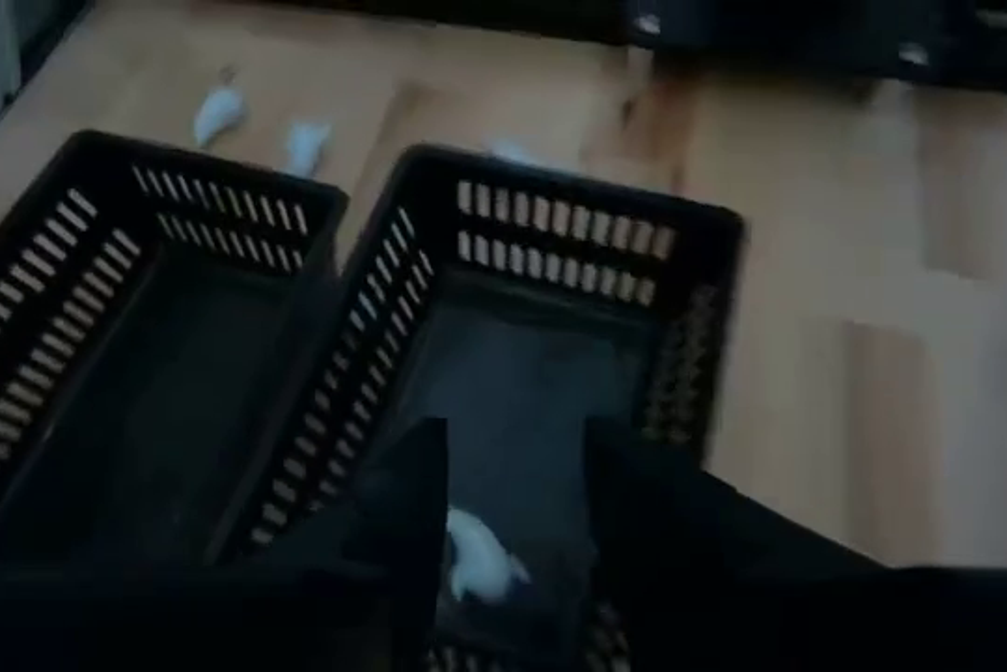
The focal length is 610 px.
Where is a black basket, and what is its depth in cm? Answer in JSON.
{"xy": [55, 413], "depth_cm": 22.8}
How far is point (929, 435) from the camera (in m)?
0.204
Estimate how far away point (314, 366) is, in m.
0.177
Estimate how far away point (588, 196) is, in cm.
19.7
